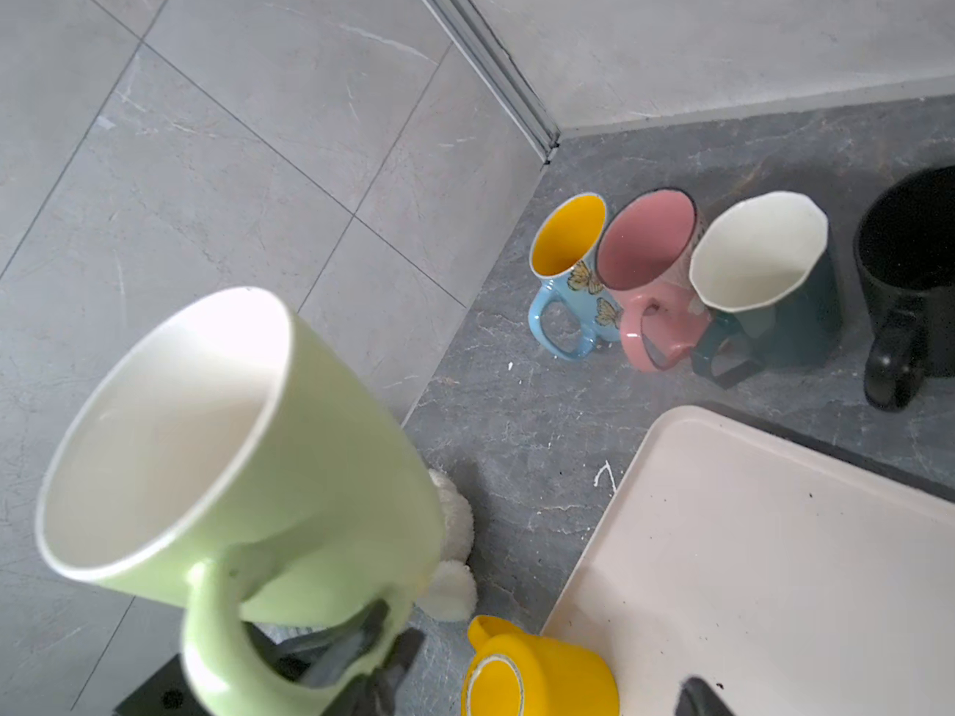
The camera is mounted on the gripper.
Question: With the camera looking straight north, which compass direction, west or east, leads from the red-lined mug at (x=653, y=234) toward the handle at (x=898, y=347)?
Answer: East.

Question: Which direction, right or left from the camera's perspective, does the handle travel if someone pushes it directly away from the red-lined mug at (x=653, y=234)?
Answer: Right.

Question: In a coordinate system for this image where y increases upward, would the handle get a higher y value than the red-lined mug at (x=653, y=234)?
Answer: No.

